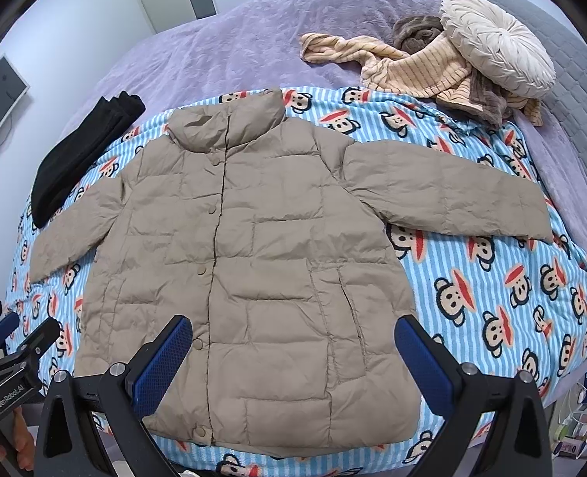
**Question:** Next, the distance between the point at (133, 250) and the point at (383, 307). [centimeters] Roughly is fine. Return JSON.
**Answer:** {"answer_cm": 40}

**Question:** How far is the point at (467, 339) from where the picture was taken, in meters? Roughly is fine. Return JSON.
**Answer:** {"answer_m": 0.27}

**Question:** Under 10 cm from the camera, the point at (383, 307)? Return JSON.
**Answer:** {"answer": false}

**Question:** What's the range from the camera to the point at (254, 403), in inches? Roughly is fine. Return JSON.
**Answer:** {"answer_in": 9}

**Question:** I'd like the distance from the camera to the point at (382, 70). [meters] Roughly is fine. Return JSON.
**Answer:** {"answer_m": 0.45}

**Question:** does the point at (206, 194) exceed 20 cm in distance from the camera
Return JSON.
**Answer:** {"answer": true}

